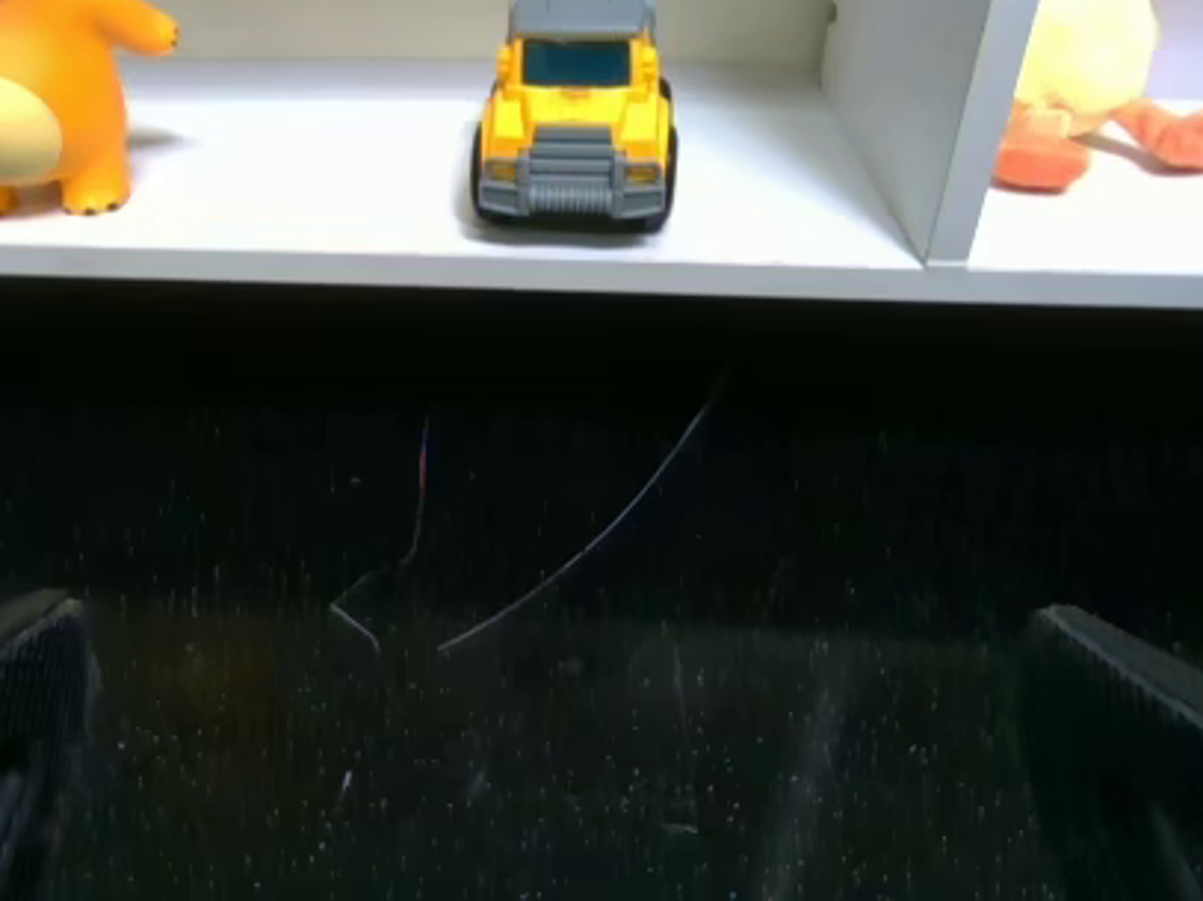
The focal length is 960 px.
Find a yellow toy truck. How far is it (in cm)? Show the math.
Location: (577, 137)
Endpoints: (495, 84), (669, 97)
Size in pixels = sqrt((669 - 495)^2 + (97 - 84)^2) = 174 px
Real size ≈ 5.3 cm
Distance = focal length * real size / size in pixels = 960 * 5.3 / 174 = 29.2 cm
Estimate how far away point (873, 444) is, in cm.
36.7
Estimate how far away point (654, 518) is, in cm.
33.3
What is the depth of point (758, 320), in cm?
43.9
